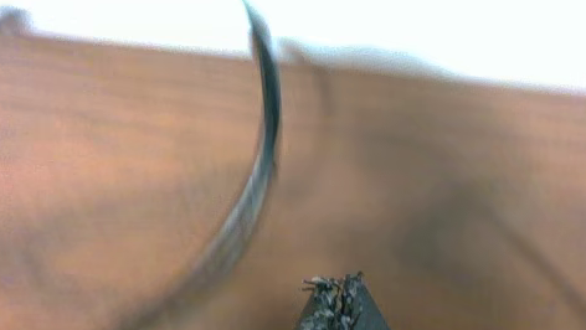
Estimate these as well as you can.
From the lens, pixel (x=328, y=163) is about 16 centimeters away.
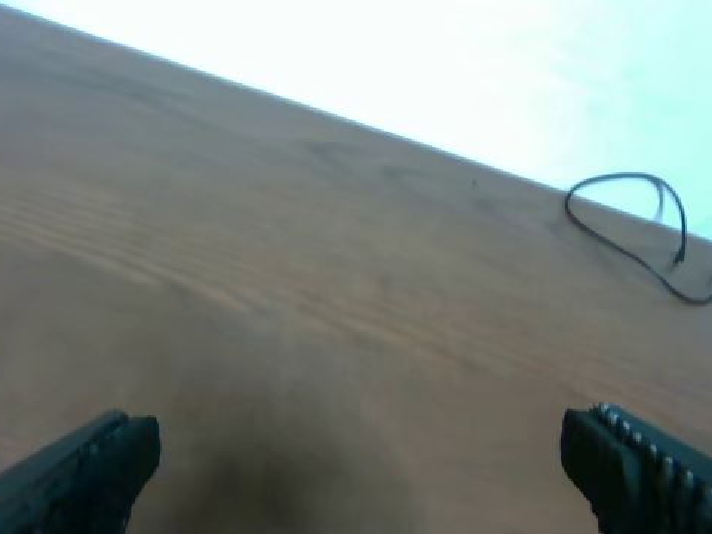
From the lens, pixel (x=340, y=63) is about 56 centimeters away.
